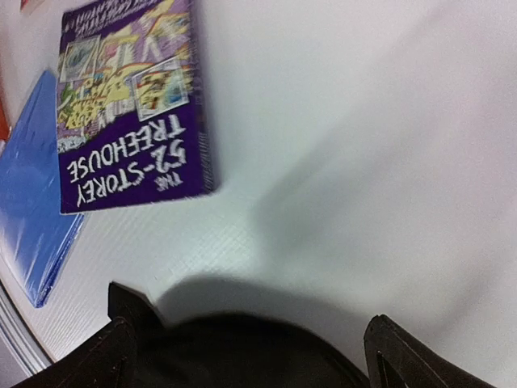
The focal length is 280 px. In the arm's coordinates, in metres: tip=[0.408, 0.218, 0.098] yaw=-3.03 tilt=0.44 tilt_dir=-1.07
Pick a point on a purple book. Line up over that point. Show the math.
Purple book: at (129, 113)
Spot straight below the gripper: (281, 257)
Gap right in the picture ≈ -0.110 m
Gap up in the picture ≈ 0.107 m
Picture right, in the arm's axes = (cos(yaw), sin(yaw)) = (cos(-3.03), sin(-3.03)) = (-0.994, -0.111)
Picture up, in the arm's axes = (-sin(yaw), cos(yaw)) = (0.111, -0.994)
Move = gap right × picture right + gap up × picture up = -0.110 × (-0.994, -0.111) + 0.107 × (0.111, -0.994) = (0.121, -0.094) m
Target = tip + move = (0.408, 0.218) + (0.121, -0.094) = (0.529, 0.124) m
Length of the move = √(0.121² + (-0.094)²) = 0.153 m
Lined up already (within 0.02 m)? 0.153 ≥ 0.02, so no
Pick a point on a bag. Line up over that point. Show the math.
Bag: at (242, 356)
Spot straight below the gripper: (281, 257)
Gap right in the picture ≈ -0.021 m
Gap up in the picture ≈ -0.060 m
Picture right, in the arm's axes = (cos(yaw), sin(yaw)) = (cos(-3.03), sin(-3.03)) = (-0.994, -0.111)
Picture up, in the arm's axes = (-sin(yaw), cos(yaw)) = (0.111, -0.994)
Move = gap right × picture right + gap up × picture up = -0.021 × (-0.994, -0.111) + (-0.060) × (0.111, -0.994) = (0.014, 0.062) m
Target = tip + move = (0.408, 0.218) + (0.014, 0.062) = (0.422, 0.280) m
Length of the move = √(0.014² + 0.062²) = 0.064 m
Lined up already (within 0.02 m)? 0.064 ≥ 0.02, so no
